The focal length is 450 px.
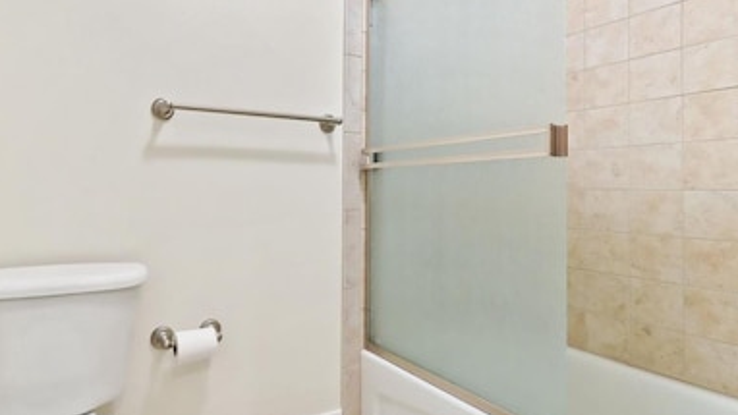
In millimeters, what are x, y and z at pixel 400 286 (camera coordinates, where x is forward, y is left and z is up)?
(1530, -91, -270)

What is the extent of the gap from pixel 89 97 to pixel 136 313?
568mm

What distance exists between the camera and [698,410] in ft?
4.80

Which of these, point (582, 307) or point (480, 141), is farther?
point (582, 307)

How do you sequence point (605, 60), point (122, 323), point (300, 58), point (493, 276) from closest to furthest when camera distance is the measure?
point (122, 323) → point (493, 276) → point (300, 58) → point (605, 60)

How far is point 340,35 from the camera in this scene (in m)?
1.55

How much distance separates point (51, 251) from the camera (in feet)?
3.27

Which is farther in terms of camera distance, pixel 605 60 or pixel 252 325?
pixel 605 60

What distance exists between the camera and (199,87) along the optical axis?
1.24 metres

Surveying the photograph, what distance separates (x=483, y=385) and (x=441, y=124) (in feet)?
2.41

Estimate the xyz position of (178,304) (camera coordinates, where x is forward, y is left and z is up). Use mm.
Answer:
(1196, 546, -275)

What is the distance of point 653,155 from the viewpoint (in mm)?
1642

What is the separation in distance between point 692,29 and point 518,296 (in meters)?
1.04

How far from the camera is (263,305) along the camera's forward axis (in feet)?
4.45

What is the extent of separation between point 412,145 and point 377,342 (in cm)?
69

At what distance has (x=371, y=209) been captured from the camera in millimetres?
1619

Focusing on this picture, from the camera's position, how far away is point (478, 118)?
1.25 m

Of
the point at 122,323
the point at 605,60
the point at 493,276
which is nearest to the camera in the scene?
the point at 122,323

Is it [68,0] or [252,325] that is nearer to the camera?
[68,0]

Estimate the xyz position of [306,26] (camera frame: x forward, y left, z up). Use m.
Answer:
(1.46, 0.22, 0.57)

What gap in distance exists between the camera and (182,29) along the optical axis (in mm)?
1214

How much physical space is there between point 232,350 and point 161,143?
64cm

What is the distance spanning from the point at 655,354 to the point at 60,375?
1.76 metres
